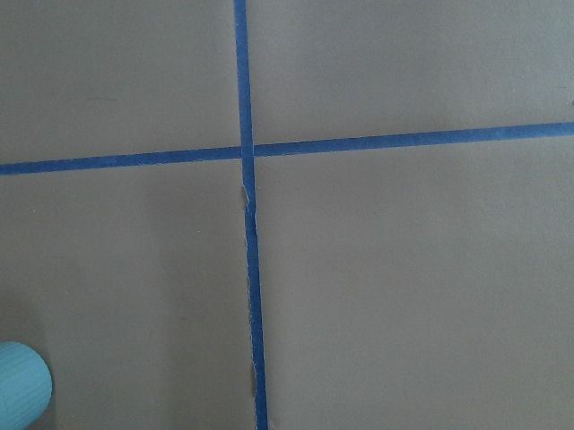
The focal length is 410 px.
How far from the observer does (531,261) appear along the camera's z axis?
1.071 ft

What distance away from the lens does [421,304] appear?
0.34 meters

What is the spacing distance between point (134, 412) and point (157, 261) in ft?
0.44

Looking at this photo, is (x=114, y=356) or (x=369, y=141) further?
(x=114, y=356)

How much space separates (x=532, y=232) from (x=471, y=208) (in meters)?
0.05

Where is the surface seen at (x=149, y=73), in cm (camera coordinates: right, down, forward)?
(-11.9, -12.1, 35.5)

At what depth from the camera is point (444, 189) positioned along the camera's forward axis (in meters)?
0.33

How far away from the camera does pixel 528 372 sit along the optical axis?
1.076ft

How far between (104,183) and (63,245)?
0.221 ft

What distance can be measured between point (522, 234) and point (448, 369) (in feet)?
0.40

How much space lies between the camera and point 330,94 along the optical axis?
33.9cm

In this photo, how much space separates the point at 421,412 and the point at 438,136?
0.735 feet

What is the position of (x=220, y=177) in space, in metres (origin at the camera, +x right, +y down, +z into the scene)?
(-0.057, -0.030, 0.350)

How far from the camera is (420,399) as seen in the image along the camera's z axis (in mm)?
337

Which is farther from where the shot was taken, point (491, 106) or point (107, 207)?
point (107, 207)

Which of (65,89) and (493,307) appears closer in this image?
(493,307)

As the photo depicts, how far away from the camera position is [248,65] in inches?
13.61

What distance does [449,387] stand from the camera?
0.33m

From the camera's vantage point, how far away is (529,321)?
0.33 m

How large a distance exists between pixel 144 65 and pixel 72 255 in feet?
0.58

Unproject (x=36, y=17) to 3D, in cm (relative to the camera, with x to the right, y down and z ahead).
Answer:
(-22.3, -17.4, 36.5)
